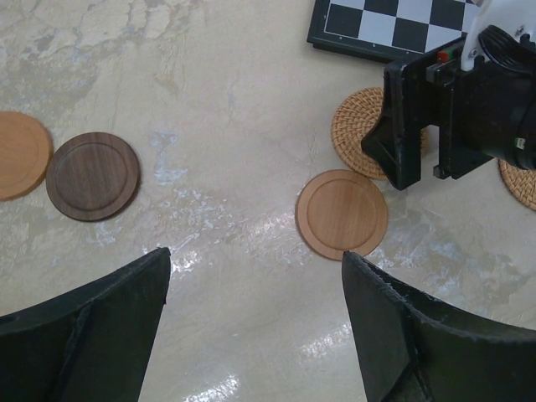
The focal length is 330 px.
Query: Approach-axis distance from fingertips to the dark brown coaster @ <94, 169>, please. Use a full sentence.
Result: Looking down the gripper's axis, the fingertips are behind the dark brown coaster @ <94, 169> by 16 centimetres.
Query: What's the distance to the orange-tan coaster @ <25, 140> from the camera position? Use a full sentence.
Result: The camera sees the orange-tan coaster @ <25, 140> at a depth of 32 centimetres.
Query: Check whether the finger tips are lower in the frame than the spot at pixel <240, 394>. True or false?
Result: False.
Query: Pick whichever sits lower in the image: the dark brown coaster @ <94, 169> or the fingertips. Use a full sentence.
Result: The fingertips are lower in the image.
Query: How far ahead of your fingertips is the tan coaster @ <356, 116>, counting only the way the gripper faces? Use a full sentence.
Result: The fingertips would draw even with the tan coaster @ <356, 116> after a forward move of 21 centimetres.
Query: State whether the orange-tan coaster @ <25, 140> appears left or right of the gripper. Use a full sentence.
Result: Measured against the claw, the orange-tan coaster @ <25, 140> lies left.
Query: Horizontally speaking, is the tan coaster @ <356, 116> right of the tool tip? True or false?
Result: True.
